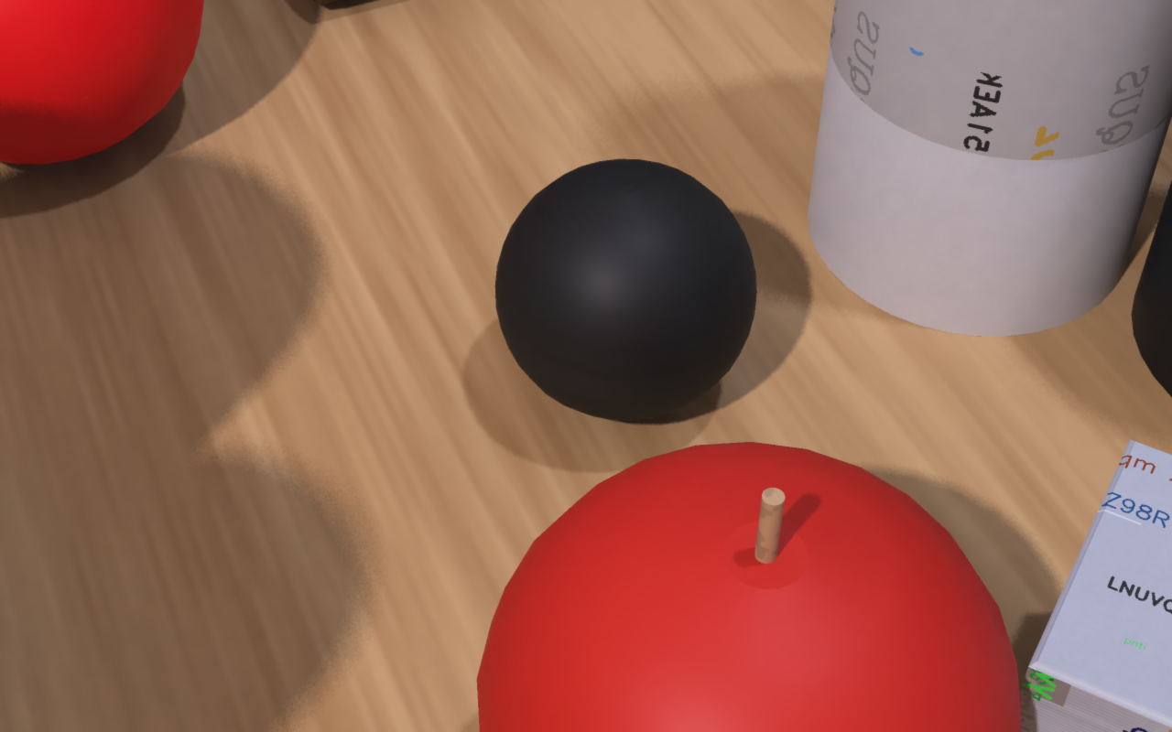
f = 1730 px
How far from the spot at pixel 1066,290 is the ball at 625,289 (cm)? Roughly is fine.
9

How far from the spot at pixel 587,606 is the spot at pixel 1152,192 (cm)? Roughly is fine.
19

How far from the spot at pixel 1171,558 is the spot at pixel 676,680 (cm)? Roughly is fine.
7

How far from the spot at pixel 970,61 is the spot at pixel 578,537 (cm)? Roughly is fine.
11

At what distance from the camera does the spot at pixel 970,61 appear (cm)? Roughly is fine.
27

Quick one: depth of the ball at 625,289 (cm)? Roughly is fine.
26

